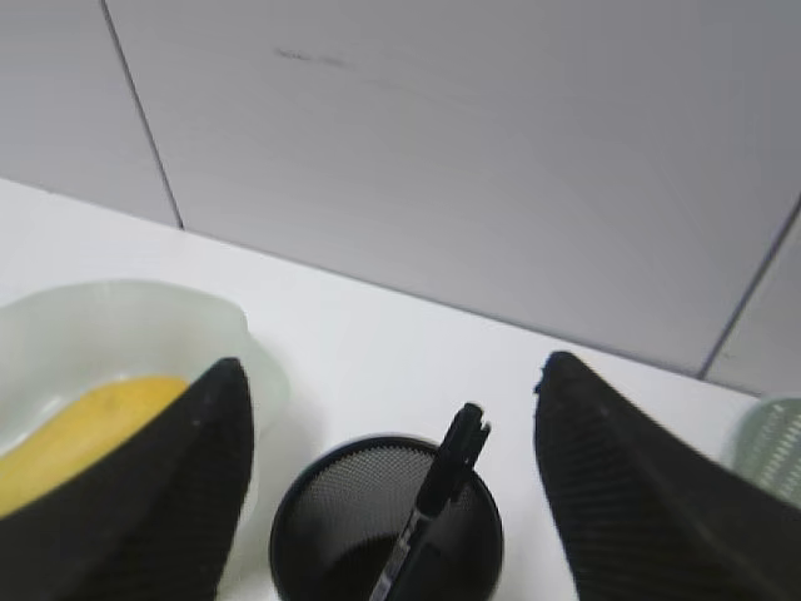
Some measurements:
Figure out whether the pen holder seen at (341, 518) lies left or right of the hand.
=> left
Give the vertical distance between the gripper's pointing direction and the pen holder seen at (341, 518) in the hand-mounted camera view. I need it in centimeters. No need to be exact. Count down as positive.
=> +11
Distance from the jaw tips to the pen holder seen at (341, 518) along the approach axis? I need it in centimeters. No need to be exact.
=> 8
